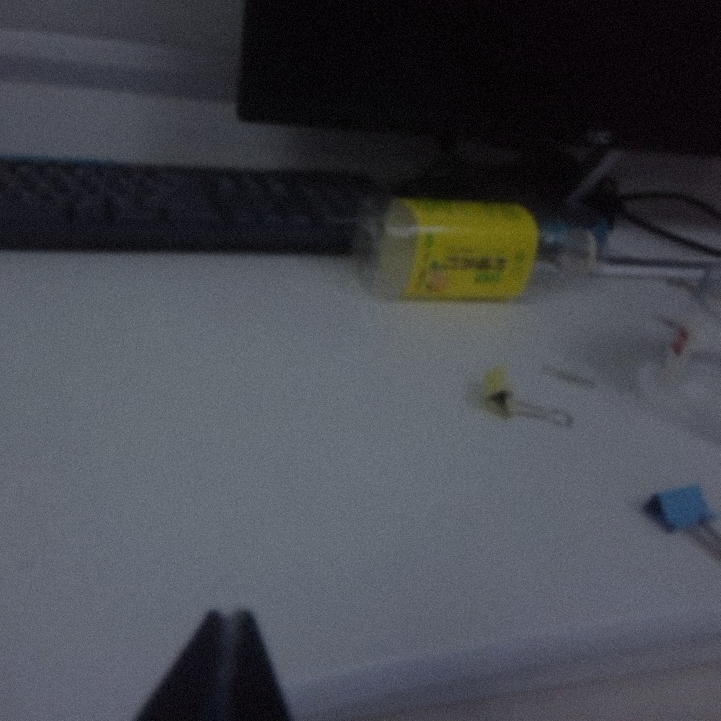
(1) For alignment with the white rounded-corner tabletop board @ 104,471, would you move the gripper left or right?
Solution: left
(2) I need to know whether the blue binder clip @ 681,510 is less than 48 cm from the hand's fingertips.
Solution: yes
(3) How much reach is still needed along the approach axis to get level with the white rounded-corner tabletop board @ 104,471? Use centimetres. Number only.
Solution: 15.8
